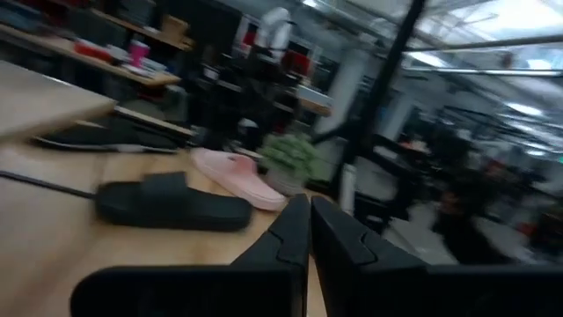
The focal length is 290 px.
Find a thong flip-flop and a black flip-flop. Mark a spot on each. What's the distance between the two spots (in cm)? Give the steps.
Thong flip-flop: pixel (227, 167), depth ≈ 63.4 cm
Black flip-flop: pixel (157, 202), depth ≈ 39.4 cm
Difference in the image plane ≈ 6.7 cm
Depth difference = 63.4 − 39.4 = 24.0 cm
Total distance = √(difference in the image plane² + depth difference²) = √(6.7² + 24.0²) = 24.9 cm
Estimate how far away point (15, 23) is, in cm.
189.4
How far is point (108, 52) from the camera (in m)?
2.08
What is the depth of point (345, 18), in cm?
470.1
